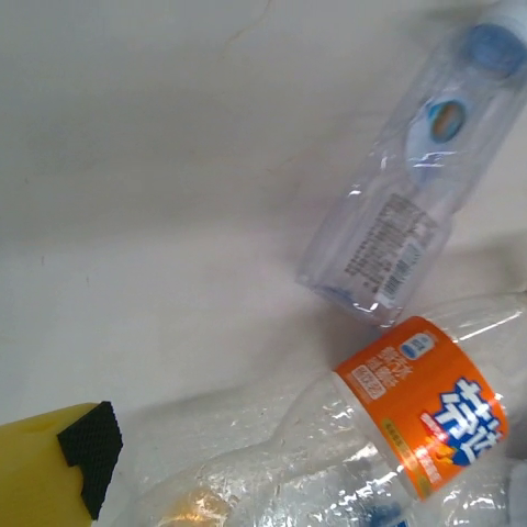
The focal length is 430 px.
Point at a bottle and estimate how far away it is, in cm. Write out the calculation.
Location: (384, 428)
Endpoints: (334, 371), (420, 498)
Span in the image = √((420 - 334)² + (498 - 371)²) = 153 px
Actual span ≈ 6.3 cm
Distance = focal length · actual span / span in the image = 430 · 6.3 / 153 = 17.7 cm
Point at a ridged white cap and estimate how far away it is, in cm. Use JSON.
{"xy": [514, 15], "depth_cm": 21.6}
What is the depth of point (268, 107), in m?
0.232
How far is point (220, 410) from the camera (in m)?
0.223
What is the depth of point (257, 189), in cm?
23.0
